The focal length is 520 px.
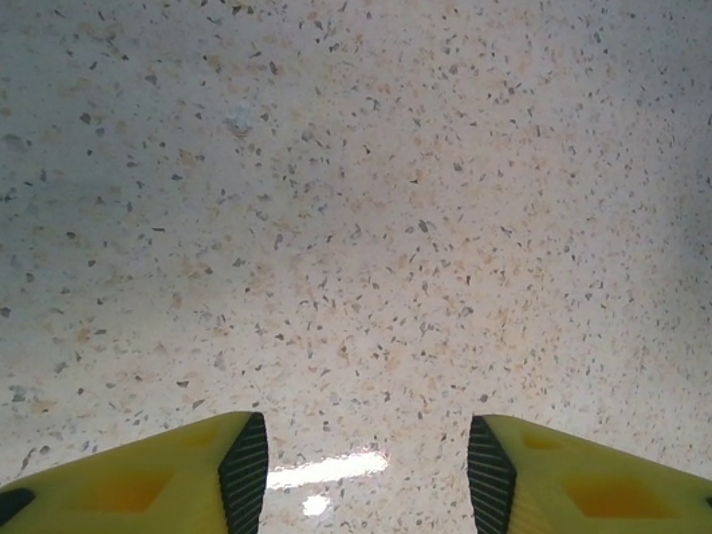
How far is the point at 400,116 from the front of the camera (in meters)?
0.18

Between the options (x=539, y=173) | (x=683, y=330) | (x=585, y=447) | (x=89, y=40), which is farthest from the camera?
(x=683, y=330)

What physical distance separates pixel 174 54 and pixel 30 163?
0.05 meters

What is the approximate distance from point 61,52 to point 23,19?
1.0 centimetres

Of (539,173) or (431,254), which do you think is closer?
(431,254)

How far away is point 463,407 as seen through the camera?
203 millimetres

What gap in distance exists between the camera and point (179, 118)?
143 millimetres

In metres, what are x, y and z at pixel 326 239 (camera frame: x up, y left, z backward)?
(0.009, 0.009, -0.168)

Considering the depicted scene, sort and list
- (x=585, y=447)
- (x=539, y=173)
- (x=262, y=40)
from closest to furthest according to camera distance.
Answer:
(x=585, y=447), (x=262, y=40), (x=539, y=173)

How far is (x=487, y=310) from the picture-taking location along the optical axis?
20.4 centimetres

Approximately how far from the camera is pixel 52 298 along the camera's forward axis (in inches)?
5.20

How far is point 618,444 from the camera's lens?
0.833ft

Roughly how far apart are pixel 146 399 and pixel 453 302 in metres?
0.11

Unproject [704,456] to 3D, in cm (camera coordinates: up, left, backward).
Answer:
(-10.7, -19.7, -29.5)

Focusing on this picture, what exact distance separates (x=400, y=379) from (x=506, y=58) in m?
0.13

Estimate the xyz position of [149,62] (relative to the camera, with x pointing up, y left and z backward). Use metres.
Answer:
(0.055, 0.055, -0.137)

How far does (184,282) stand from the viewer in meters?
0.15

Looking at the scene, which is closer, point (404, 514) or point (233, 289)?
point (233, 289)

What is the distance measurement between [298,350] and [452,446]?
0.08 m

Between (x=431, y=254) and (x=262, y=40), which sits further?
(x=431, y=254)

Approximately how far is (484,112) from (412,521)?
0.15m

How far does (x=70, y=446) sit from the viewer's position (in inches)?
5.41

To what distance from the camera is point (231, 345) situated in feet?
0.51
